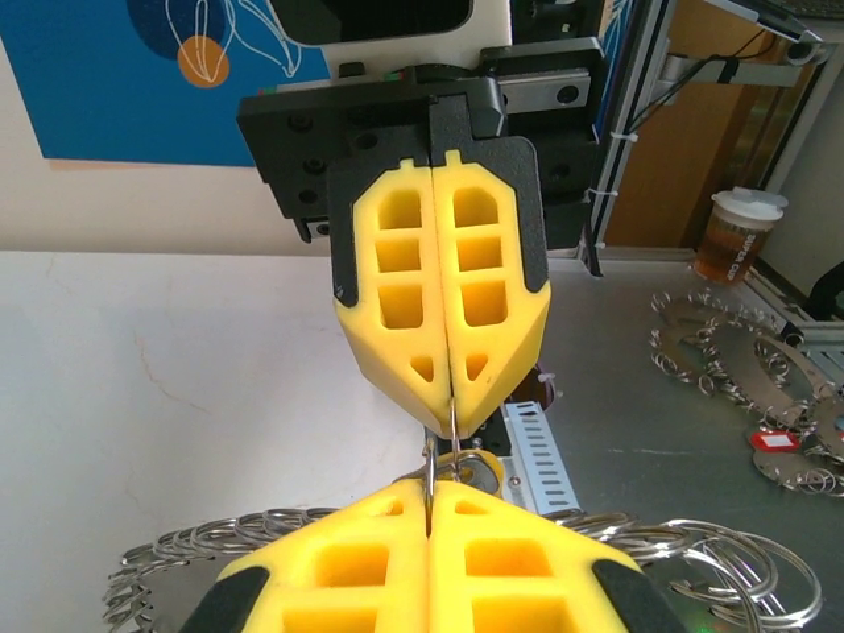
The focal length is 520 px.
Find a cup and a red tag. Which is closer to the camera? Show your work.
Cup: at (745, 214), depth ≈ 74.0 cm
Red tag: at (766, 441), depth ≈ 53.7 cm
Compare the depths: 53.7 < 74.0
Closer to the camera: red tag
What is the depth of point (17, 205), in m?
0.729
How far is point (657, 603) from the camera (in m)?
0.057
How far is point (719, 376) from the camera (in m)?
0.611
